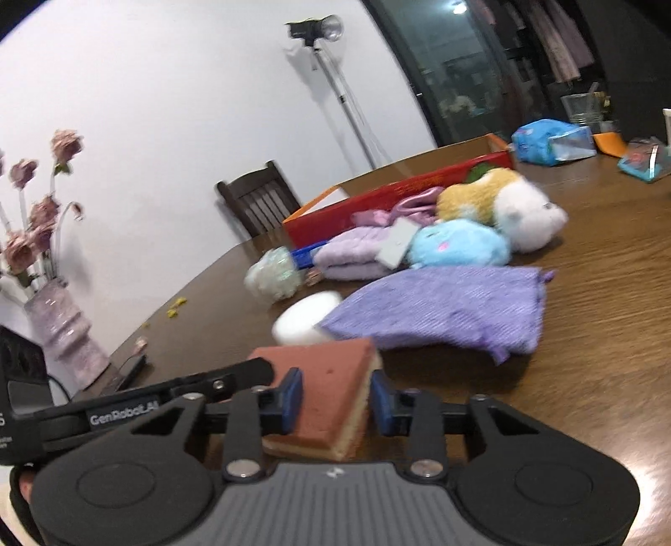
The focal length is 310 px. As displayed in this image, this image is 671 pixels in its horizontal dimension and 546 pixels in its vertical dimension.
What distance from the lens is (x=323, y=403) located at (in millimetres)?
136

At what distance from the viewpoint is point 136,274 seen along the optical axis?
759 millimetres

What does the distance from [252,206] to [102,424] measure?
110.4 centimetres

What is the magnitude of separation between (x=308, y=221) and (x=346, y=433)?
1.170ft

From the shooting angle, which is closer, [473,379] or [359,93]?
[473,379]

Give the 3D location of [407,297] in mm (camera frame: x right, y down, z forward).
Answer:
(45, -4, 197)

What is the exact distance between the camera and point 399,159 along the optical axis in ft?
5.899

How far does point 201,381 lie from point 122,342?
75.5 cm

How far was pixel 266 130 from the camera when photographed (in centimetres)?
131.5

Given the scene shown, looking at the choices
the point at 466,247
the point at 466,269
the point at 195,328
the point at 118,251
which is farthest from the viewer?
the point at 118,251

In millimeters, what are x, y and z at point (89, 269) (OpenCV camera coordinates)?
(-656, -93, 635)

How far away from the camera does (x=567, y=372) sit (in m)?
0.124

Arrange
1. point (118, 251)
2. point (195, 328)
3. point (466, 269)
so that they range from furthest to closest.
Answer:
point (118, 251) > point (195, 328) > point (466, 269)

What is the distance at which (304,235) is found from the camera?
0.457m

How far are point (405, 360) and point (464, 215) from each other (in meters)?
0.167

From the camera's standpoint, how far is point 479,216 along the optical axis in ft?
0.880

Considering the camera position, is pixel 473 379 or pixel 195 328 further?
pixel 195 328

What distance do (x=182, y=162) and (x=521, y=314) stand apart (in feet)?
3.664

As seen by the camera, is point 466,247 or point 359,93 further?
point 359,93

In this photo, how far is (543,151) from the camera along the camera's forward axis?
0.375m

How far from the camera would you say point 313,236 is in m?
0.453

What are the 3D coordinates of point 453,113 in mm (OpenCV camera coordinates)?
(742, -1206, 1613)

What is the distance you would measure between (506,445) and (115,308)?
2.958 feet
